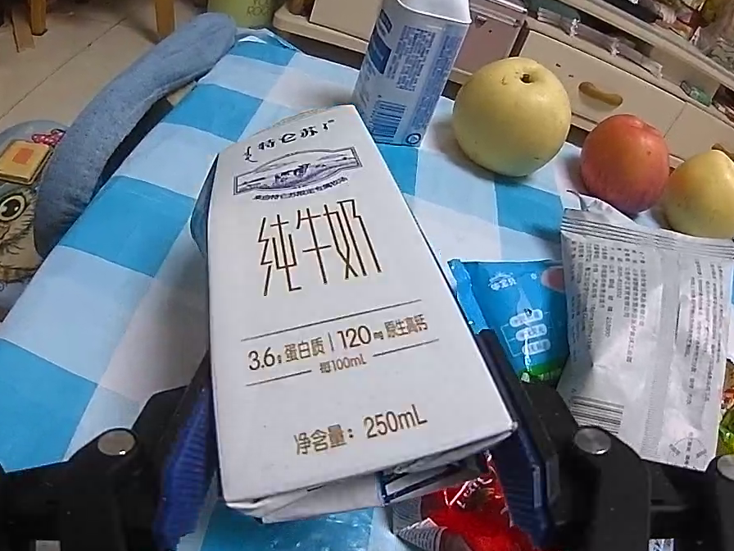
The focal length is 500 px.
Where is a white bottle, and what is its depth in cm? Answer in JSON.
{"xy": [423, 23], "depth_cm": 27.4}
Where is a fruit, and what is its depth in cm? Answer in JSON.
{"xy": [514, 111], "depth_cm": 30.7}
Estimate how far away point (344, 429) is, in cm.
8.6
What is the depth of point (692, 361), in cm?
17.5
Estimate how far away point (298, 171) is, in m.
0.148
